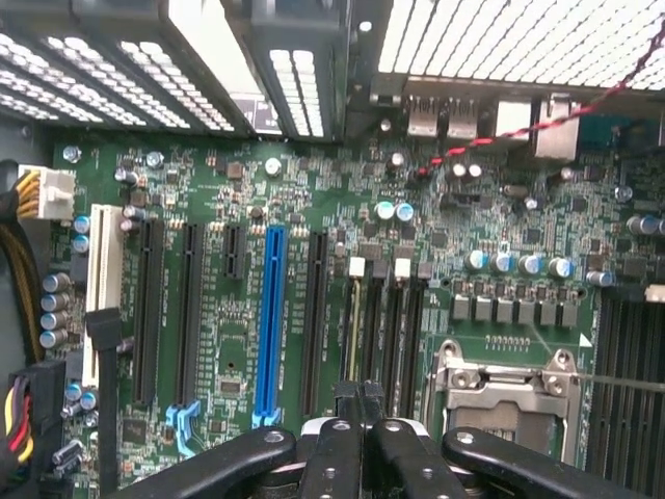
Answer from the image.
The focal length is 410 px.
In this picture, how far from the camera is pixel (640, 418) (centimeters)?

approximately 19.8 centimeters

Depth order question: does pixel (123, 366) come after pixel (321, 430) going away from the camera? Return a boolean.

true

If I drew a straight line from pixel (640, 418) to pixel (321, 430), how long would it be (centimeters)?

approximately 18.1 centimeters

